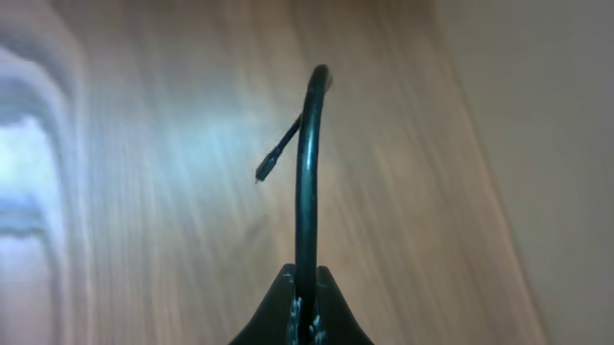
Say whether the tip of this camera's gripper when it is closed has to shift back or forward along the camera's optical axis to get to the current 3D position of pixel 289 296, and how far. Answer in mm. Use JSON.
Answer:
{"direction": "back", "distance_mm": 22}

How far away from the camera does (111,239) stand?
1.111 ft

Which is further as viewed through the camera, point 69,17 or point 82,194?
point 69,17

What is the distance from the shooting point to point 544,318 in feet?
1.573

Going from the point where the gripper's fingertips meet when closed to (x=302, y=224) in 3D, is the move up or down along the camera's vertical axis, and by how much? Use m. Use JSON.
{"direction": "up", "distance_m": 0.019}

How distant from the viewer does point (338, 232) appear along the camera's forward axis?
1.384ft

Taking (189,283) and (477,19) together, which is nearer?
(189,283)

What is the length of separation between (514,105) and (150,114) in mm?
510

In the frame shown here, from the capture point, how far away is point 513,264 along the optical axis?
500 millimetres

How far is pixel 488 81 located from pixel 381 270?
0.343 metres

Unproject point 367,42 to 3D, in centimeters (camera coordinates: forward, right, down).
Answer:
(51.4, 10.0, -21.7)

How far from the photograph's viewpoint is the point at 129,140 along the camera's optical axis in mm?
366

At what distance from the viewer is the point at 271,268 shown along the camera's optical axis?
38.4cm

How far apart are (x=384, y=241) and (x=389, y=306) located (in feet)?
0.280

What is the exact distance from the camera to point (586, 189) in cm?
39.6

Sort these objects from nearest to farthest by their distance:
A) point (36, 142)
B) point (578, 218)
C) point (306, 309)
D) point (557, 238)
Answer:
1. point (306, 309)
2. point (36, 142)
3. point (578, 218)
4. point (557, 238)

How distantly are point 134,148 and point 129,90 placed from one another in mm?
74

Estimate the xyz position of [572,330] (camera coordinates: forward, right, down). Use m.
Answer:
(0.445, 0.381, 0.227)

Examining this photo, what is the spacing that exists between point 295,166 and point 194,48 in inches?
8.25

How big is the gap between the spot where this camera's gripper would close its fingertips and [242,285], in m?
0.301

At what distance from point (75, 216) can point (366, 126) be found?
38.7 cm

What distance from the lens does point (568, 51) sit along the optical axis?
0.386 metres

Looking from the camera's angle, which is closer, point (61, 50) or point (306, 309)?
point (306, 309)

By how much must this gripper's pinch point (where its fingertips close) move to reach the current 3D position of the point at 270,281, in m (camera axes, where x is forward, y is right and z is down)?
(0.284, -0.045, 0.098)

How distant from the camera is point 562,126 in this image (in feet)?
1.335

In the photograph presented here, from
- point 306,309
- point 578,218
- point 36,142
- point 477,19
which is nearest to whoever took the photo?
point 306,309

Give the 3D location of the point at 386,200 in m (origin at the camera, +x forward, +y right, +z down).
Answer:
(0.456, 0.115, 0.040)
